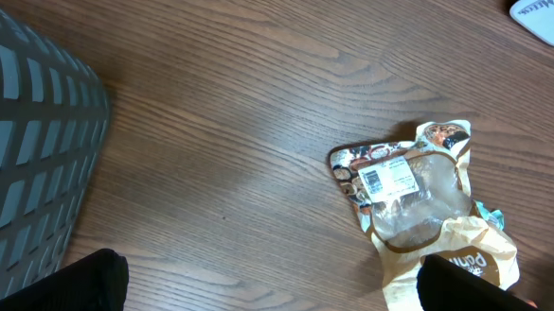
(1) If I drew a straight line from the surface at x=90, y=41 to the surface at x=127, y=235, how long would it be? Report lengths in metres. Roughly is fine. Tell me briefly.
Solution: The distance separating the surface at x=90, y=41 and the surface at x=127, y=235 is roughly 0.21 metres.
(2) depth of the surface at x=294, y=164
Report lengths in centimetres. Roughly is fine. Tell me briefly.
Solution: The surface at x=294, y=164 has a depth from the camera of 35 centimetres.
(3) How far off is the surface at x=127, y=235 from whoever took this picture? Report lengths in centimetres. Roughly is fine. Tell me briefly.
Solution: From where the picture was taken, the surface at x=127, y=235 is about 34 centimetres away.
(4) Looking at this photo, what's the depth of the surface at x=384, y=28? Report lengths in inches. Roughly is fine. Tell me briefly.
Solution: Seen from the camera, the surface at x=384, y=28 lies at a depth of 14 inches.
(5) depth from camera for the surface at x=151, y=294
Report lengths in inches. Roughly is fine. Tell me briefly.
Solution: The estimated depth of the surface at x=151, y=294 from the camera is 14 inches.
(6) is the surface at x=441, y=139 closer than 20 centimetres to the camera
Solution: No.
